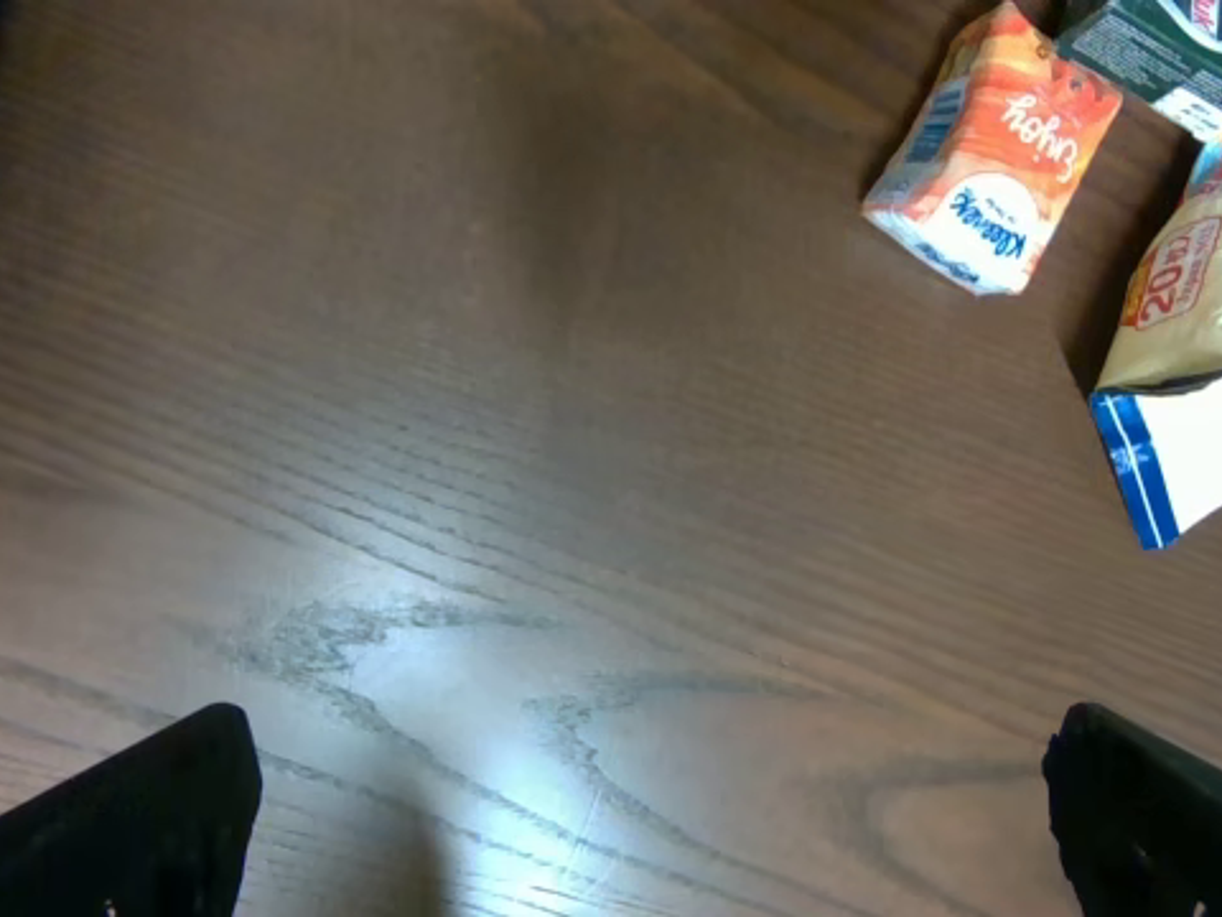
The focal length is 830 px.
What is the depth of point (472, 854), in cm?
29.2
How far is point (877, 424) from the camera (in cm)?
29.0
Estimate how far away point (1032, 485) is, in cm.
30.2
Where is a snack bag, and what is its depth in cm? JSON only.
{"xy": [971, 194], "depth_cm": 24.6}
